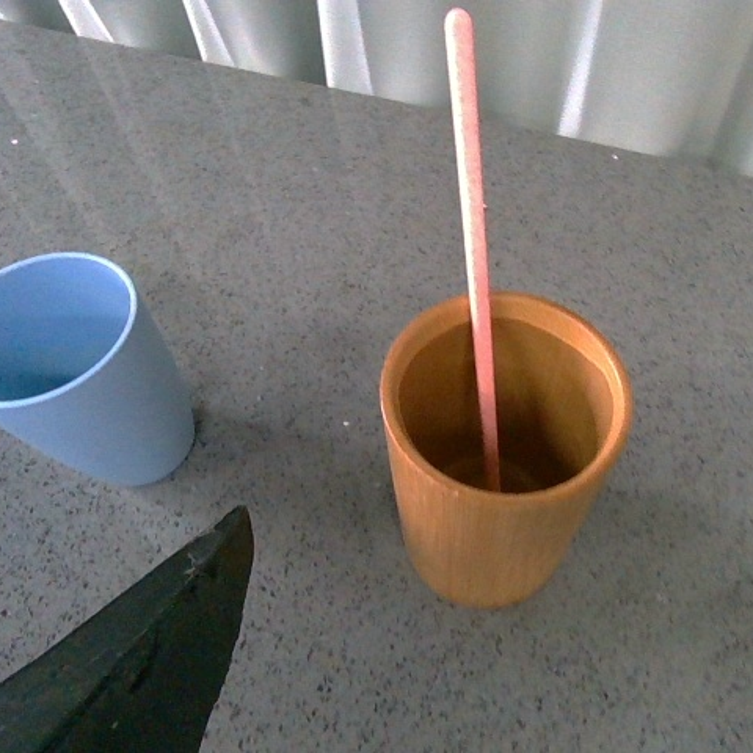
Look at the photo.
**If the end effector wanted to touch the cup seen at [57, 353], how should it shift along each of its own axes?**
0.193 metres to the left / 0.065 metres down / 0.185 metres forward.

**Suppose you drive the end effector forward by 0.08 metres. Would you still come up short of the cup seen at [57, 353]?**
Yes.

